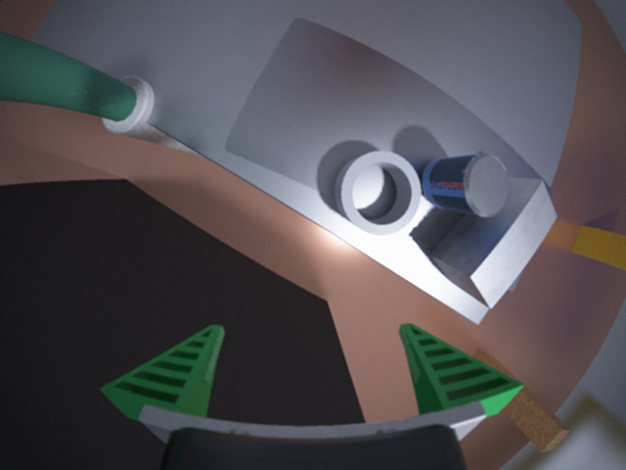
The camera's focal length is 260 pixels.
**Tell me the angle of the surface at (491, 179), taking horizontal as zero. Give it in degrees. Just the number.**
0

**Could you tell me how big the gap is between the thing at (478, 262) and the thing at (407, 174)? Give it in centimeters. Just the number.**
8.3

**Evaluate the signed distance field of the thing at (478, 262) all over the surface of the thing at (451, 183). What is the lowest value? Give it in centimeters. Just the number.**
3.1

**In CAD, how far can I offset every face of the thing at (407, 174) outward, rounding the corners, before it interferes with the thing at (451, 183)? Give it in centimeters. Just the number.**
2.5

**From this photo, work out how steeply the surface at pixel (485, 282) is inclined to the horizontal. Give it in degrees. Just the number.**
0

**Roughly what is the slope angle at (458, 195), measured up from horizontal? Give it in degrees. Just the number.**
90

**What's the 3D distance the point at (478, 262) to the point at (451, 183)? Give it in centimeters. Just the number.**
10.2

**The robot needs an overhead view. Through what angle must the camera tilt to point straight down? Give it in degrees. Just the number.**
12

